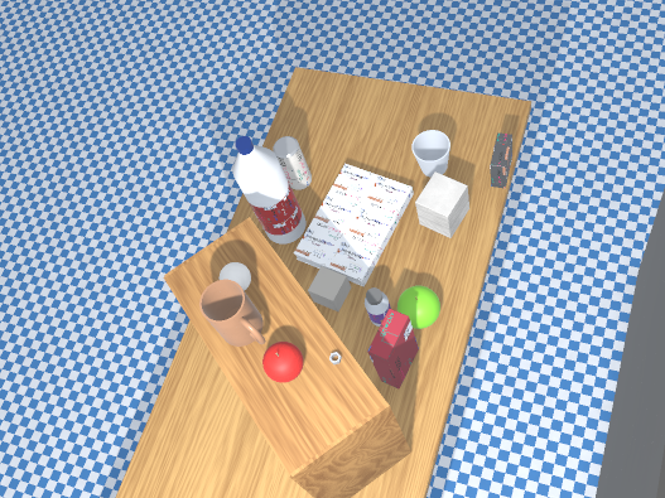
<question>camera to the bottle at pixel 376,305 longer than camera to the mug at pixel 225,305?</question>
<answer>yes</answer>
<question>camera to the surface at 297,162 longer than camera to the box at pixel 394,348?</question>
<answer>yes</answer>
<question>camera to the surface at 528,168 longer than camera to the surface at 333,421?</question>
<answer>yes</answer>
<question>camera to the surface at 583,17 longer than camera to the surface at 381,417?</question>
<answer>yes</answer>
<question>distance from the surface at 528,168 to the box at pixel 394,348?</question>
<answer>That's roughly 1.30 m.</answer>
